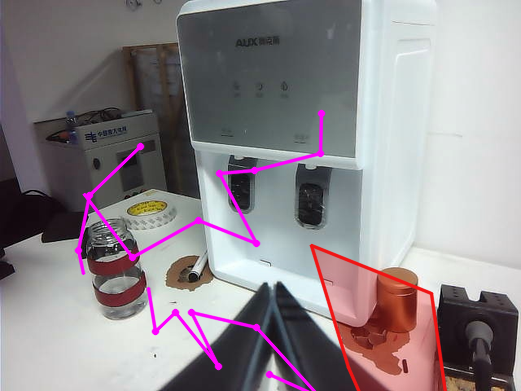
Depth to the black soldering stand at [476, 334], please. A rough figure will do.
34 cm

